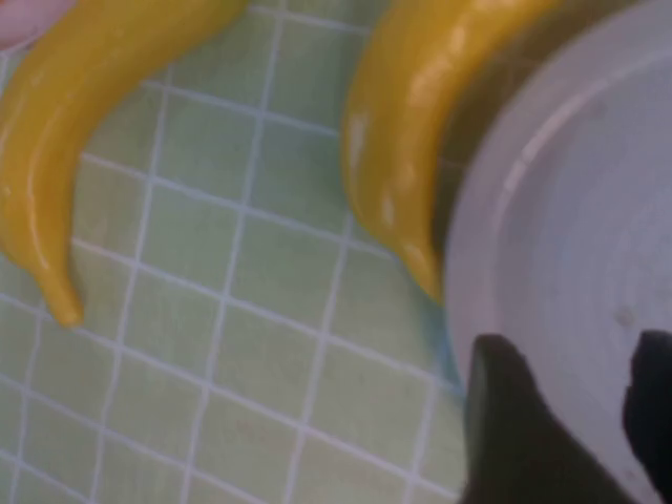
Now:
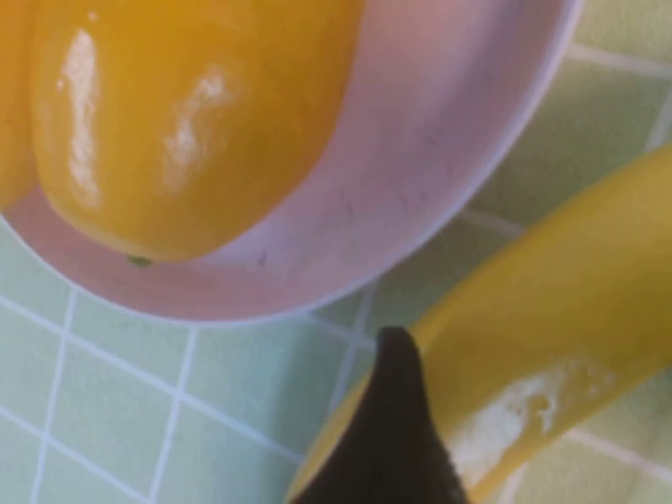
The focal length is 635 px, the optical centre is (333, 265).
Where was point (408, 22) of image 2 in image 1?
out of view
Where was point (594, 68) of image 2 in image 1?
out of view
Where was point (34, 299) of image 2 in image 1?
out of view
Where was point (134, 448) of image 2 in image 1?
out of view
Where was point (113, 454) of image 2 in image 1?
out of view
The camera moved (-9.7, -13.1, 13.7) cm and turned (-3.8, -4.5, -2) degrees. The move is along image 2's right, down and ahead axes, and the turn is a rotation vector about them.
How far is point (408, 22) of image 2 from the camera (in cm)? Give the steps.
In image 1: out of view, so can't triangulate
Depth by eye ≈ 15.4 cm
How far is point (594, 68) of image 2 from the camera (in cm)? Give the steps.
In image 1: out of view, so can't triangulate
Depth by eye ≈ 13.8 cm
